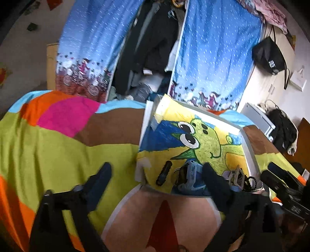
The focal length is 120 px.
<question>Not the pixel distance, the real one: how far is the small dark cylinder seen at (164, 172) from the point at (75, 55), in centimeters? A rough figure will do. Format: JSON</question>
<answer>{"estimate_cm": 105}</answer>
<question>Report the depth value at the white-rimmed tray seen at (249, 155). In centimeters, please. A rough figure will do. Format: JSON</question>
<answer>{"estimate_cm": 30}</answer>
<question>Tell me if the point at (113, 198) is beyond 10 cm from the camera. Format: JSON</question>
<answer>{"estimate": true}</answer>
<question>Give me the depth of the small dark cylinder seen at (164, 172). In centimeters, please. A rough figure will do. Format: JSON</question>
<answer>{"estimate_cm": 21}</answer>
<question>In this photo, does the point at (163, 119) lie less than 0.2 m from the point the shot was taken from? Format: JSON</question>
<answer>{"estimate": false}</answer>
